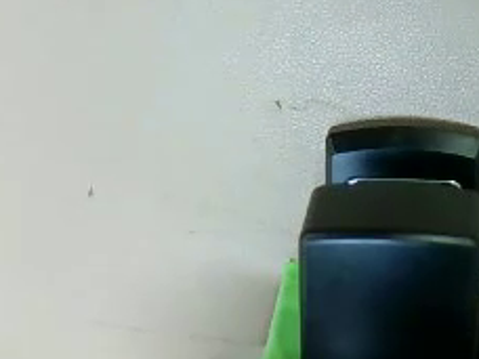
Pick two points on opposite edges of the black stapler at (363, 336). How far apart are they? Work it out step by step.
True size ≈ 2.5 cm
Edge pixels: (301, 336), (477, 336)
Size in pixels = 477 - 301 = 176 px
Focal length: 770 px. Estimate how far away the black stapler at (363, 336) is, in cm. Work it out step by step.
Distance = focal length · true size / size in pixels = 770 · 2.5 / 176 = 10.9 cm
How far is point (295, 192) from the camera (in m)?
0.171
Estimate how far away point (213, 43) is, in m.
0.173
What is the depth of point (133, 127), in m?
0.182
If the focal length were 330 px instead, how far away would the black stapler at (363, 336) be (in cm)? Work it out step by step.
Distance = focal length · true size / size in pixels = 330 · 2.5 / 176 = 4.7 cm
